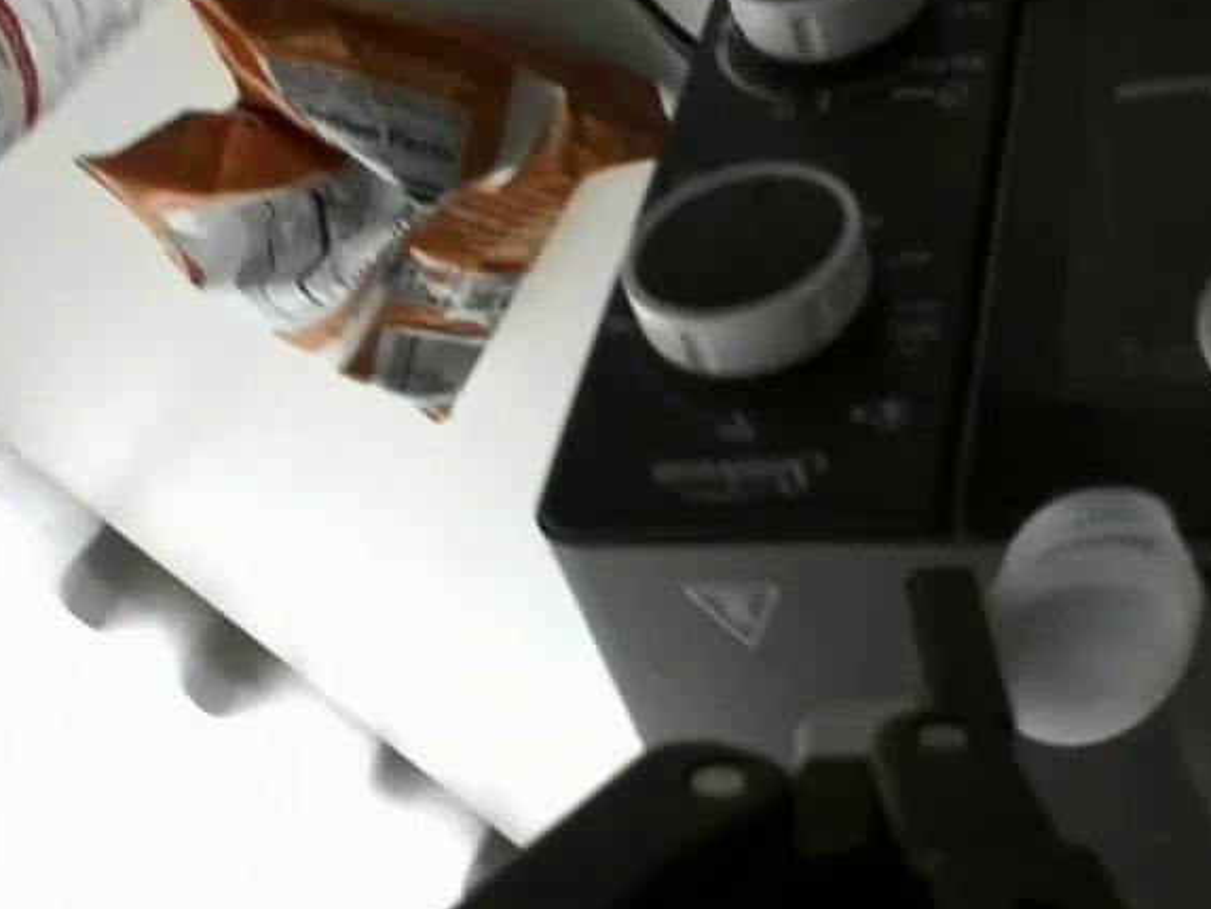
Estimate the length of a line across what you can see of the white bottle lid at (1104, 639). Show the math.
Physical size ≈ 2.6 cm
Edges: (1069, 496), (1127, 729)
Size in pixels = √((1127 - 1069)² + (729 - 496)²) = 240 px
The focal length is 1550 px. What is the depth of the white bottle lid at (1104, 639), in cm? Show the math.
Distance = focal length · physical size / size in pixels = 1550 · 2.6 / 240 = 16.8 cm
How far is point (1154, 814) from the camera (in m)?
0.27
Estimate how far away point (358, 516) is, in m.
0.58
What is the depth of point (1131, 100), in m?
0.29
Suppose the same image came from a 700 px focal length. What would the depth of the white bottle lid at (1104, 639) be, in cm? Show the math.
Distance = focal length · physical size / size in pixels = 700 · 2.6 / 240 = 7.6 cm
